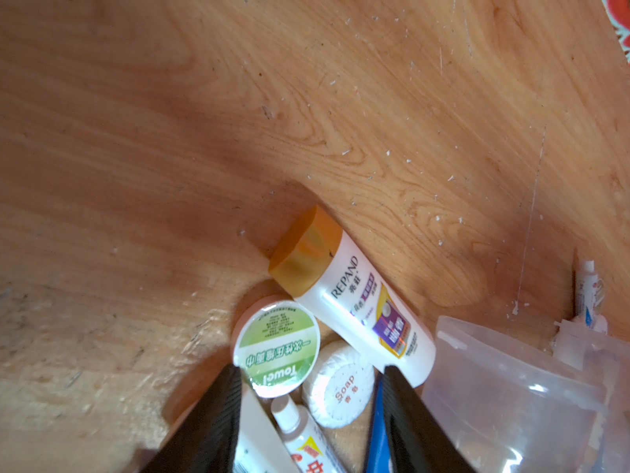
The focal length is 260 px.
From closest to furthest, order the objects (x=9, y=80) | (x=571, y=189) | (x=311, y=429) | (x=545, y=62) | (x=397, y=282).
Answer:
(x=9, y=80) < (x=311, y=429) < (x=397, y=282) < (x=545, y=62) < (x=571, y=189)

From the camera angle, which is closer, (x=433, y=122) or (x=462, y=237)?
(x=433, y=122)

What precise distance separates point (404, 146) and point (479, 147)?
84 millimetres

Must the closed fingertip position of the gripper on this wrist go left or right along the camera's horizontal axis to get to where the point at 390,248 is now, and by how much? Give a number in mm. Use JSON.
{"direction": "right", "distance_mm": 49}

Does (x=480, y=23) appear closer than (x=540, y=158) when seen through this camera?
Yes

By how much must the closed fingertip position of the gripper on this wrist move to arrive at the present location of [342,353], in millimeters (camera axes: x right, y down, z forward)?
(16, 15, 58)

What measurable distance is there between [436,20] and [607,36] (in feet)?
1.060

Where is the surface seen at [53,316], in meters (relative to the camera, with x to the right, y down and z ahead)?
(-0.097, 0.028, 0.100)

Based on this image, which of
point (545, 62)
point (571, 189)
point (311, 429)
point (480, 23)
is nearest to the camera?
point (311, 429)

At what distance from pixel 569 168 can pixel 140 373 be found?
0.416m

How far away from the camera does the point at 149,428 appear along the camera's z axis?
11.7 centimetres

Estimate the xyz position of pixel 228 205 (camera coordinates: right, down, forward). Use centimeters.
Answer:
(-4.1, -1.4, 12.6)

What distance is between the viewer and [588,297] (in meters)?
0.303

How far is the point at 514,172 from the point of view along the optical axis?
0.240 meters

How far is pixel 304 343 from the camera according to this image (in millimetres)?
140

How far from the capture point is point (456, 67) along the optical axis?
195mm

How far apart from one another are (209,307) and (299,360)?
0.174 ft

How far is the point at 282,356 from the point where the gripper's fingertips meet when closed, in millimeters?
42

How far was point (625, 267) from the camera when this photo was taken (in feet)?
1.297

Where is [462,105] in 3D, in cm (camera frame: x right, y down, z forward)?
(11.2, -9.4, 20.0)

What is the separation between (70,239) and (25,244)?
0.041ft

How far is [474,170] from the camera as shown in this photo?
0.212 m

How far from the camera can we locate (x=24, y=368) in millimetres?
97

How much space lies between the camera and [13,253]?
9.3 centimetres

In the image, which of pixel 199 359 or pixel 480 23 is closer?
pixel 199 359

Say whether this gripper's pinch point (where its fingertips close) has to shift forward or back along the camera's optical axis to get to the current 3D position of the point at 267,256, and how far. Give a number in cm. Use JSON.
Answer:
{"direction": "forward", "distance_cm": 4.1}

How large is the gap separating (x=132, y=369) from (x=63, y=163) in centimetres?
8.0
